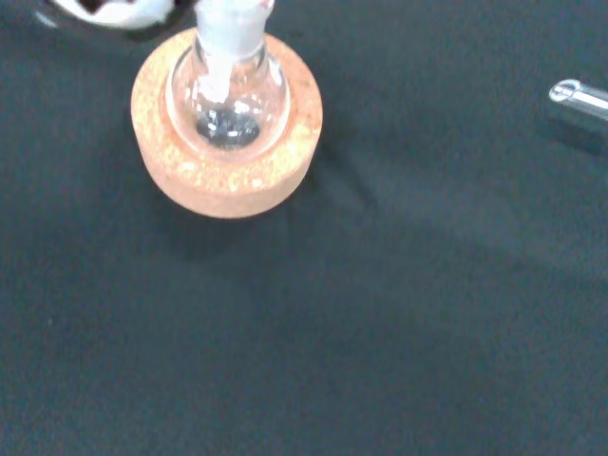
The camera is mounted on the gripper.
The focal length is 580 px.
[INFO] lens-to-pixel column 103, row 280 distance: 239 millimeters
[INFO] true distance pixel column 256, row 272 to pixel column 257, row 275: 2 millimeters
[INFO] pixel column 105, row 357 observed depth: 230 millimeters
